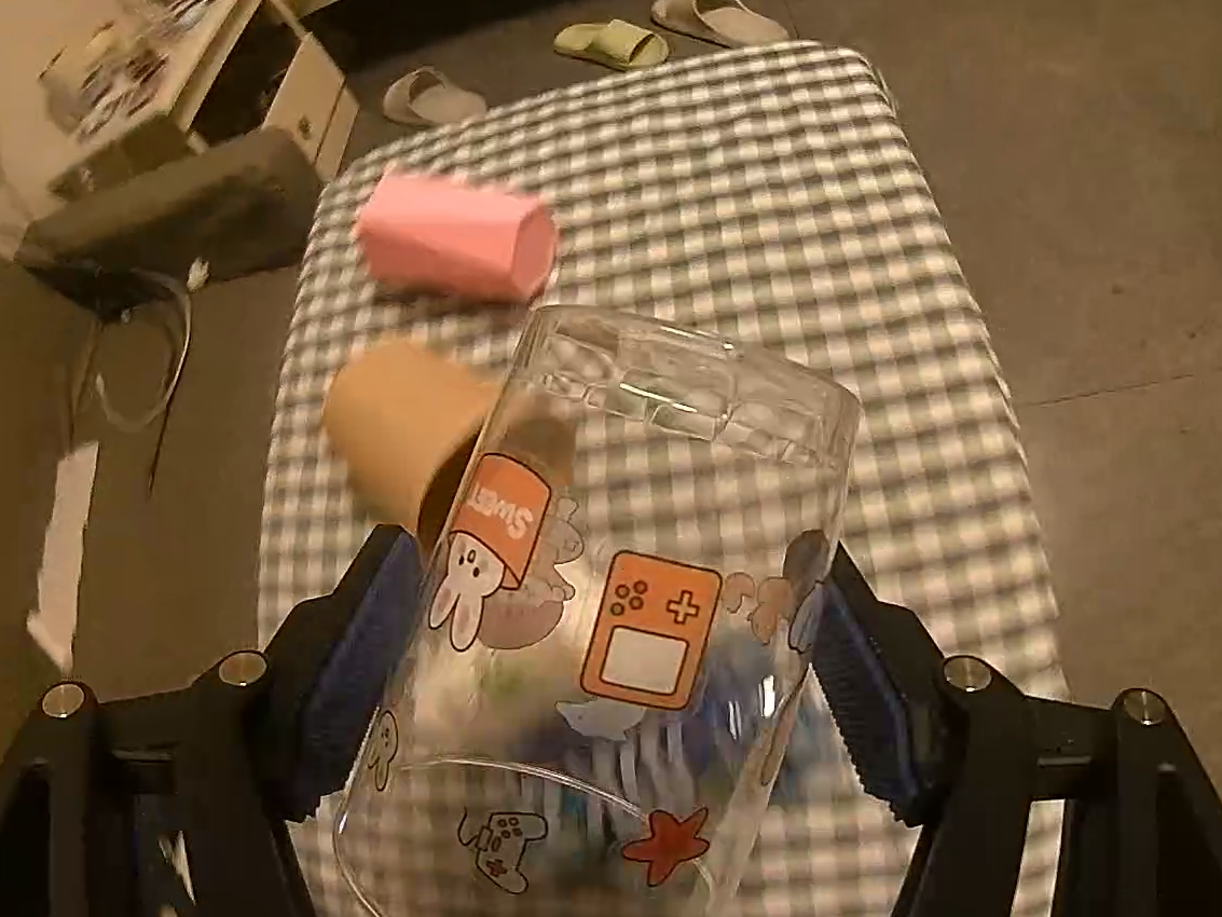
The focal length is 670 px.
In a vertically flipped version of this photo, is the pink box located at 423,231 on the right or left? Answer: left
Would panning the wrist camera slightly right bring the brown paper cup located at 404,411 nearer the image centre? Answer: no
